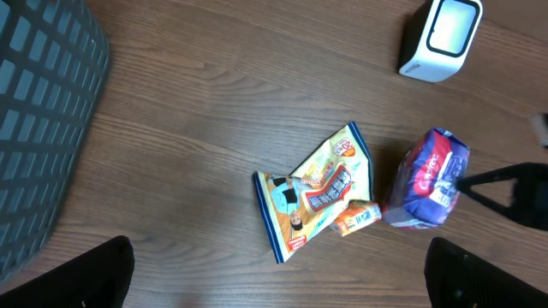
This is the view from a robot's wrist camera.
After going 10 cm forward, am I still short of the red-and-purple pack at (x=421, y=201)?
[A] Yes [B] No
[A] Yes
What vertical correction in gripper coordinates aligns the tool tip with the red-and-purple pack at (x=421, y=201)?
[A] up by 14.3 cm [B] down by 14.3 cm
[B] down by 14.3 cm
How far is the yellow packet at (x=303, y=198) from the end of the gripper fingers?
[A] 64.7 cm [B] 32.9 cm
[B] 32.9 cm
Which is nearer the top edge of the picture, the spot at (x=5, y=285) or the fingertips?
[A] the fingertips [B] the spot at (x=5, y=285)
[A] the fingertips
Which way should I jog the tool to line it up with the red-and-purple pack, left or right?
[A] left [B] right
[B] right
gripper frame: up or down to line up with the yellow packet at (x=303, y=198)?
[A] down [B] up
[A] down
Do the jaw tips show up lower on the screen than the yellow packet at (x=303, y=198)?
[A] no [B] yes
[B] yes
